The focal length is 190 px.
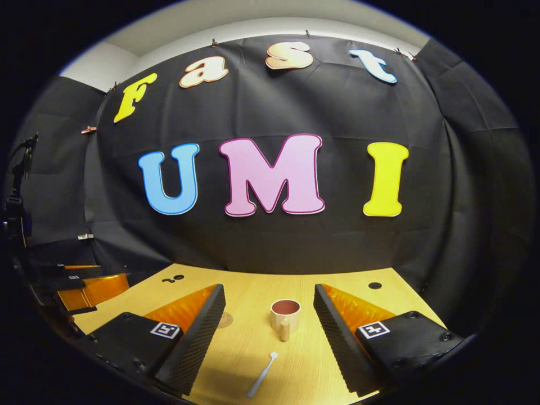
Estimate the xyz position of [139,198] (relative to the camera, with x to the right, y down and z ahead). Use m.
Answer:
(-0.570, -0.026, 0.640)

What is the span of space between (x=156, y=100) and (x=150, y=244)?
29.91 inches

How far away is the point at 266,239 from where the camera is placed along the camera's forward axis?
63.8 cm

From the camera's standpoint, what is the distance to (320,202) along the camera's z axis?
58.2cm

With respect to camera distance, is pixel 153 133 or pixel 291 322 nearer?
pixel 291 322

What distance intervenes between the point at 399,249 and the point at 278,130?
0.696 metres

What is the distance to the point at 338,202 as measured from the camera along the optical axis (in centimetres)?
57.8

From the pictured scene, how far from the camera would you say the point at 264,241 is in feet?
2.104

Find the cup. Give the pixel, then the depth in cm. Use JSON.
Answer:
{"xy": [285, 316], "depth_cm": 32.3}

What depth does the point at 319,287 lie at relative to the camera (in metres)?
0.128

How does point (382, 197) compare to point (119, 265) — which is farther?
point (119, 265)

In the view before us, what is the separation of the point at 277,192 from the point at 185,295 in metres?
0.543

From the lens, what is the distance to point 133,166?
1.943 ft

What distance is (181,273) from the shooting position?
2.326ft

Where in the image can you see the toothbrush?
(262, 375)

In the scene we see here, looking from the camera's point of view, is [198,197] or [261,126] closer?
[261,126]

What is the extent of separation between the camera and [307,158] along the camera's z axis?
558 millimetres

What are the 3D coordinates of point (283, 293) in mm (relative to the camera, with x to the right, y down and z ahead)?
(49, 356, 548)

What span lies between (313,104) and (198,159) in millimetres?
453
